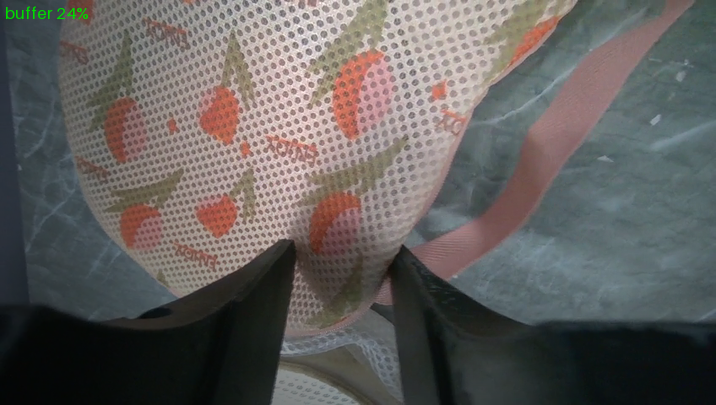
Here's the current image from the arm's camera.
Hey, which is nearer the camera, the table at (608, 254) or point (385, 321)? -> table at (608, 254)
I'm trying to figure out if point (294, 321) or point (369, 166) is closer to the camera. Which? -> point (369, 166)
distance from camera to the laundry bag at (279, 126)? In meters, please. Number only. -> 0.133
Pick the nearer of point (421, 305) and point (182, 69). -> point (421, 305)
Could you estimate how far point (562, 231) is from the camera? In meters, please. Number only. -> 0.159
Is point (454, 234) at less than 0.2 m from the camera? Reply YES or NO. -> YES
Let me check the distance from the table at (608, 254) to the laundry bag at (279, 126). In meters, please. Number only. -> 0.149
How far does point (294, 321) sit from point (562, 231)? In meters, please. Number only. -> 0.124
